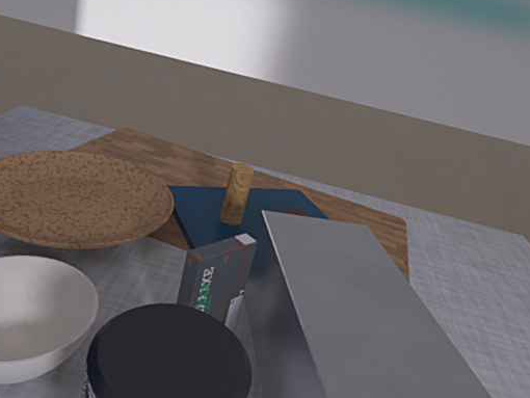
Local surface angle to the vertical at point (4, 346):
90°
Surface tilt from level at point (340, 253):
0°
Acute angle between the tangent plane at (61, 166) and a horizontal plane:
26°
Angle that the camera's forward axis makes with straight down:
65°
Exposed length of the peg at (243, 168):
6.6 cm
